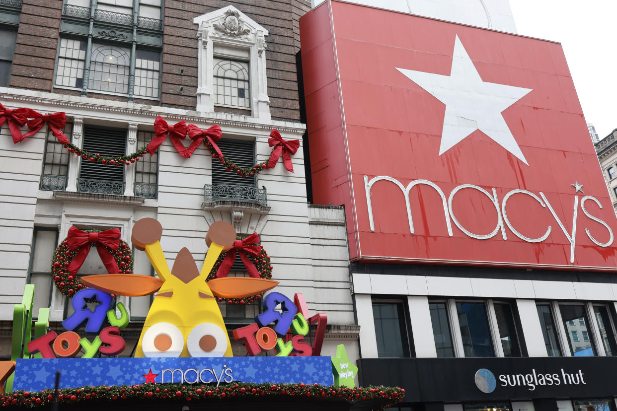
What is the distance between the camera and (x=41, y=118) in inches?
880

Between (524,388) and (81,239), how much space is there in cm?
1940

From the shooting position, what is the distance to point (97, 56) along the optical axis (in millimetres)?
25344

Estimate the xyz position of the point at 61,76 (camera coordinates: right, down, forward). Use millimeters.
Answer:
(-10864, -5678, 24297)

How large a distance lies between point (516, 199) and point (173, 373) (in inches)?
789

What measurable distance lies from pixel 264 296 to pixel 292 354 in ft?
12.5

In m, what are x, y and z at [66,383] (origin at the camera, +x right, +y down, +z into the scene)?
(-6.66, 4.90, 15.16)

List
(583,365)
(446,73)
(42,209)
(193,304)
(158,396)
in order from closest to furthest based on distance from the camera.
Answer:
(158,396)
(193,304)
(42,209)
(583,365)
(446,73)

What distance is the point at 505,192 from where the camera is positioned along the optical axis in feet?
93.6

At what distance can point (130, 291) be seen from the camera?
17.6 metres

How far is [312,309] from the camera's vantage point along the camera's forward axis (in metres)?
22.8

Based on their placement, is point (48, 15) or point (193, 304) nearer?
point (193, 304)

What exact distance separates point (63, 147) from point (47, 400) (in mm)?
11678

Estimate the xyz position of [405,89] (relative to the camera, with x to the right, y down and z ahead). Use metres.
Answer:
(5.05, -6.06, 28.81)

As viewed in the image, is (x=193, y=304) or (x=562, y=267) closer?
(x=193, y=304)

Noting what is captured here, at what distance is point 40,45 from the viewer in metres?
23.9

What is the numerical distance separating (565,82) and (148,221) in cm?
2714

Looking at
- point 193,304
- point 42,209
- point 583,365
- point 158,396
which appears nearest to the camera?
point 158,396

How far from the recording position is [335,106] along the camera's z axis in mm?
27406

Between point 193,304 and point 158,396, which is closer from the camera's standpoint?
point 158,396

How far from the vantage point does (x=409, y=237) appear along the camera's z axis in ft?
83.5

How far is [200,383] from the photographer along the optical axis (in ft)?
52.7

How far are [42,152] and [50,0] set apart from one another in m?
7.72
